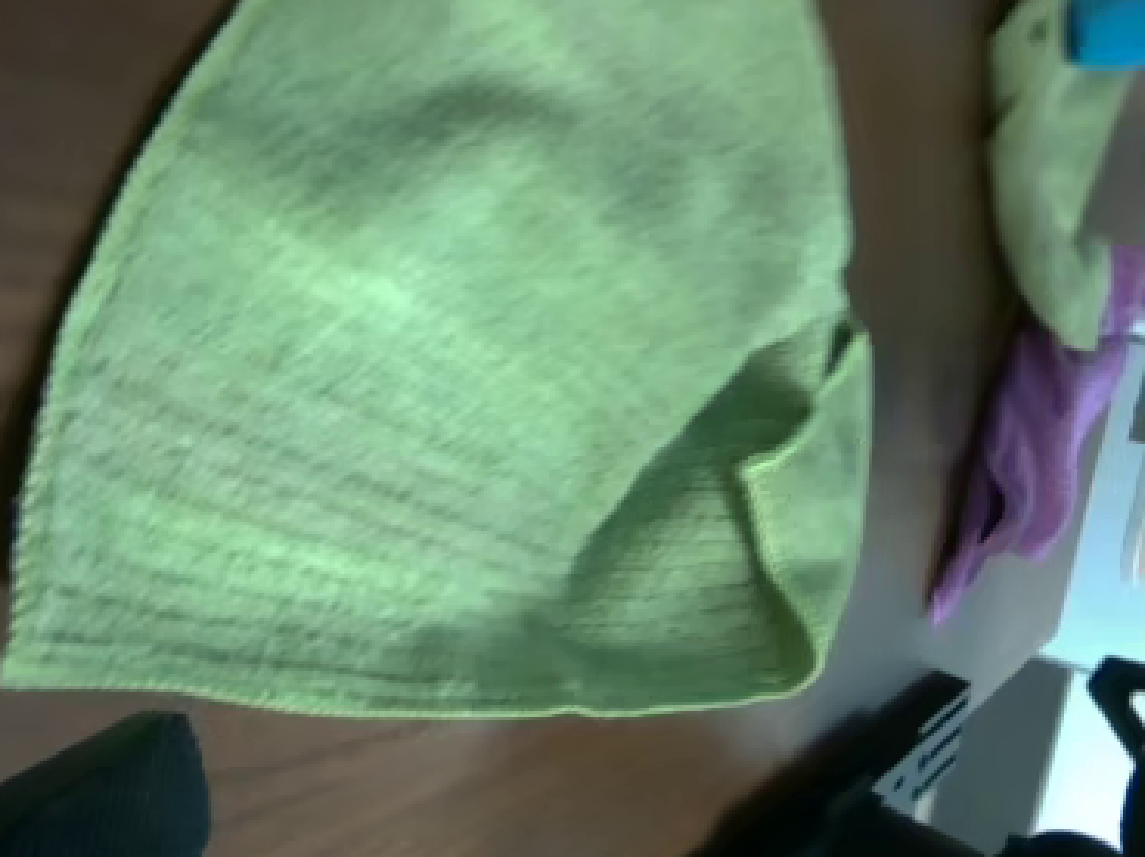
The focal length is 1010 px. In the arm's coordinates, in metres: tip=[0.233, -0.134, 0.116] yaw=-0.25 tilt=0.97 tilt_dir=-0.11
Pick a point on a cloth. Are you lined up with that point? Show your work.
Cloth: pixel (451, 457)
Where the gripper would land if lowered straight down: (2, 451)
Offset right in the image ≈ 0.098 m
Offset up in the image ≈ -0.033 m
Image right, in the arm's axes = (cos(yaw), sin(yaw)) = (cos(-0.25), sin(-0.25)) = (0.969, -0.247)
Image up, in the arm's axes = (-sin(yaw), cos(yaw)) = (0.247, 0.969)
Move = offset right × image right + offset up × image up = 0.098 × (0.969, -0.247) + (-0.033) × (0.247, 0.969) = (0.087, -0.056) m
Goal = tip + move = (0.233, -0.134) + (0.087, -0.056) = (0.320, -0.190) m
Length of the move = √(0.087² + (-0.056)²) = 0.103 m
Lined up (within 0.02 m)? 0.103 ≥ 0.02, so no
